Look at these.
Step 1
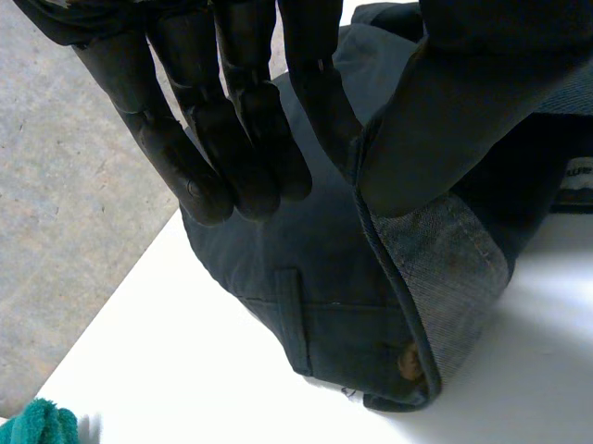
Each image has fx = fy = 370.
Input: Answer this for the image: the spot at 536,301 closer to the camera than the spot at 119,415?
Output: Yes.
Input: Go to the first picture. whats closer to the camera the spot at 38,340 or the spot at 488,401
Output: The spot at 488,401.
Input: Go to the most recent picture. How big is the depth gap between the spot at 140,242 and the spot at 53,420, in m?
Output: Roughly 0.369 meters.
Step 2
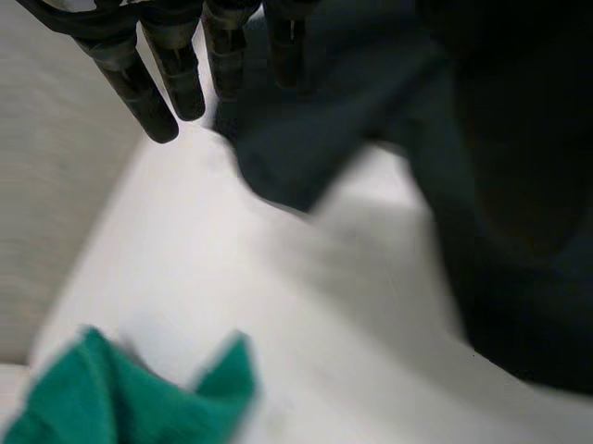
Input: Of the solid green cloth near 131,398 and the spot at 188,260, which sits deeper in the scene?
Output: The spot at 188,260.
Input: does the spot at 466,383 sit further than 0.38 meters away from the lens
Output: No.
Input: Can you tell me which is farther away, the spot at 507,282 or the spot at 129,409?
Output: The spot at 129,409.
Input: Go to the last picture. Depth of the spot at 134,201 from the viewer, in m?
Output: Roughly 0.615 meters.
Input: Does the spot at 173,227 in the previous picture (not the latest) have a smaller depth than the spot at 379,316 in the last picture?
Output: No.
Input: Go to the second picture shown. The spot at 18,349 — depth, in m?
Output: Roughly 0.656 meters.
